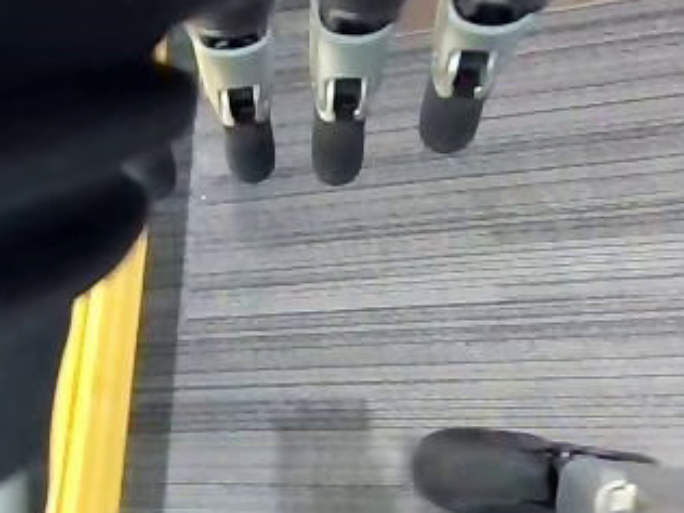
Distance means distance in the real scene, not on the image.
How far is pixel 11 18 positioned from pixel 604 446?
600 mm

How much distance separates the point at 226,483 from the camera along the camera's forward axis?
1.969 feet

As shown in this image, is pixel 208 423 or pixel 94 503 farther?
pixel 208 423

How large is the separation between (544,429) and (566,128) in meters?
0.272

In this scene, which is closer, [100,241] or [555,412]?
[100,241]

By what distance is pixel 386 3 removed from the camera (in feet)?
0.461

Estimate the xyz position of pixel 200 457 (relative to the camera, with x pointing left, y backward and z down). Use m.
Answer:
(0.127, -0.608, 0.180)

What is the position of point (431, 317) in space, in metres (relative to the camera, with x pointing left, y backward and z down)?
(-0.076, -0.627, 0.053)

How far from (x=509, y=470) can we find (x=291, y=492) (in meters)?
0.176

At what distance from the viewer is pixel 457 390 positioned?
0.606 meters

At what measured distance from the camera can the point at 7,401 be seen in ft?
0.244

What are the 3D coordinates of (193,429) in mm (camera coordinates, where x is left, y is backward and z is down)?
(135, -616, 158)

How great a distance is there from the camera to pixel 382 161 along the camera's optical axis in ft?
2.275

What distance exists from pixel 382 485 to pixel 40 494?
51.9 centimetres

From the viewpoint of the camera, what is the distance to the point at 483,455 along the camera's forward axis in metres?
0.579

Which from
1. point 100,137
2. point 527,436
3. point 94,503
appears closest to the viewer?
point 100,137

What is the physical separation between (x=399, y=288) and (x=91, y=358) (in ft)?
0.941

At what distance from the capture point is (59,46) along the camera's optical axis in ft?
0.194

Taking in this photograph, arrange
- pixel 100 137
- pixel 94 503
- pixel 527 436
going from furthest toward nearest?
pixel 527 436, pixel 94 503, pixel 100 137

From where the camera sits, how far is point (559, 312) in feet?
2.020

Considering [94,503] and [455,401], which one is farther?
[455,401]

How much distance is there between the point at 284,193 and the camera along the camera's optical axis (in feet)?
2.239

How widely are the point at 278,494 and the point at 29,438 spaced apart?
0.539 meters
